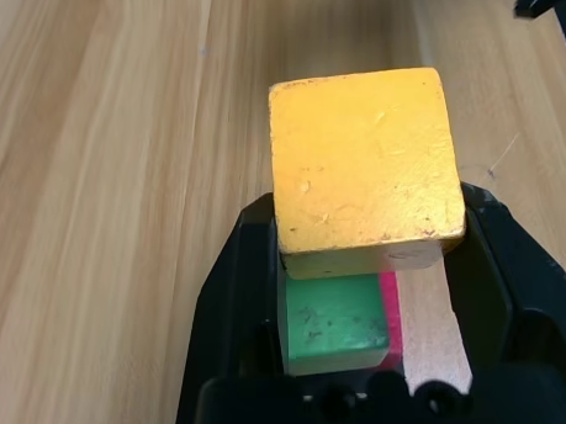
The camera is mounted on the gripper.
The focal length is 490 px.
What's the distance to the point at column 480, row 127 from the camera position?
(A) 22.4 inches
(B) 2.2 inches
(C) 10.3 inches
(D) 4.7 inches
(C)
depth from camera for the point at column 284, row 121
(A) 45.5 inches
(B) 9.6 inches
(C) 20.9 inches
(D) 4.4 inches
(D)
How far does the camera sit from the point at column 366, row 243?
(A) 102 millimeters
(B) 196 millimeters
(A)
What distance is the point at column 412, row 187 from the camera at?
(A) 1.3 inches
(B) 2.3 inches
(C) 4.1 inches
(C)
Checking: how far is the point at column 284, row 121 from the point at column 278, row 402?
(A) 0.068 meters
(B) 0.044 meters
(A)
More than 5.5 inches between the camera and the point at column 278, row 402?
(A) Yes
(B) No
(B)
